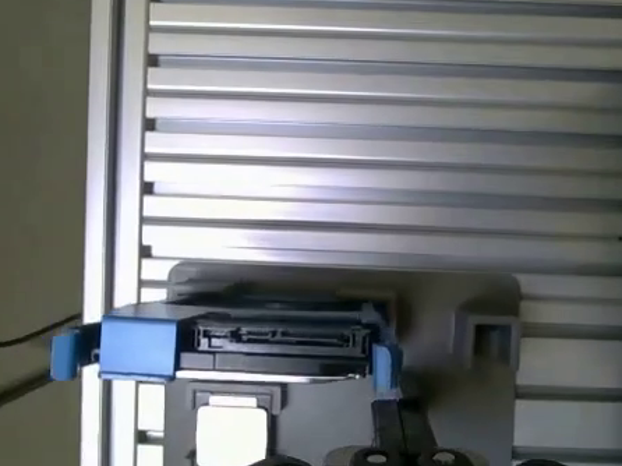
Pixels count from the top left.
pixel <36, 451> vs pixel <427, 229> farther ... Pixel <36, 451>.
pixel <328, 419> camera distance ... 0.334 m.
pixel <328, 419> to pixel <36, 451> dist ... 1.098 m.
